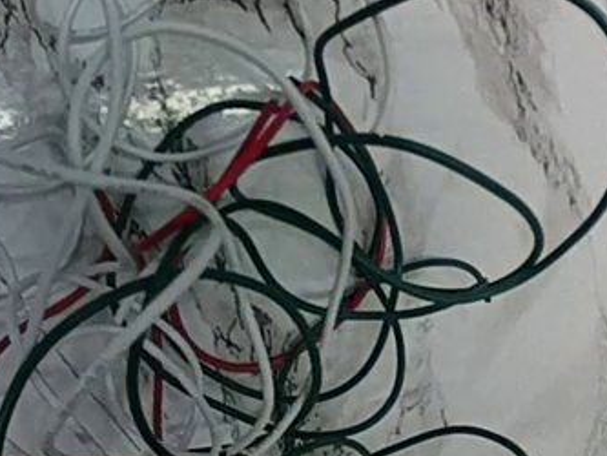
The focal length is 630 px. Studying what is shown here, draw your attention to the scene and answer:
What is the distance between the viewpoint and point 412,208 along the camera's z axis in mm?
156

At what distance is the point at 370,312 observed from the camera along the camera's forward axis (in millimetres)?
153

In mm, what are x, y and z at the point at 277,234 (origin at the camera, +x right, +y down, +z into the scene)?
(-6, 1, 143)

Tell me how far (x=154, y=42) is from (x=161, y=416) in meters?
0.083

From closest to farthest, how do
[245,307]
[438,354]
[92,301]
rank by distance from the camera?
[92,301] → [245,307] → [438,354]

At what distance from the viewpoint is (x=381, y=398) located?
0.528 ft

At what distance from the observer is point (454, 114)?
0.157 m

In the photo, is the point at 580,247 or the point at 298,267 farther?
the point at 580,247

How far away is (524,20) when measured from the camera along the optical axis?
16.3 cm

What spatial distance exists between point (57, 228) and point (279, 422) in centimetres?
6.9

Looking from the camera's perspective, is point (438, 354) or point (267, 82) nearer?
point (267, 82)

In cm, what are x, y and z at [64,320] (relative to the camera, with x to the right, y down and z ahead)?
(-4.7, 1.9, 11.8)

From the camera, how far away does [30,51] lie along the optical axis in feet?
0.382

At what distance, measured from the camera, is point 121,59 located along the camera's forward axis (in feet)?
0.405

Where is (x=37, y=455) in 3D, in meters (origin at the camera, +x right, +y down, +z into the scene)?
(-0.059, 0.054, 0.129)

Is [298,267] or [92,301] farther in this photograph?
[298,267]

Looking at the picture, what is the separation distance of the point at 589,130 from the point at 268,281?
109 mm

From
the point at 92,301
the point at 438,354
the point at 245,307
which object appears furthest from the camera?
the point at 438,354

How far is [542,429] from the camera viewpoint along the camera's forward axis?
0.188 meters

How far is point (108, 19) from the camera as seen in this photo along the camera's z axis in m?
0.118

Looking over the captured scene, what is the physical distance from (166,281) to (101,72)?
46 millimetres

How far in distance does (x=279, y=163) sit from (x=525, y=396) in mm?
108
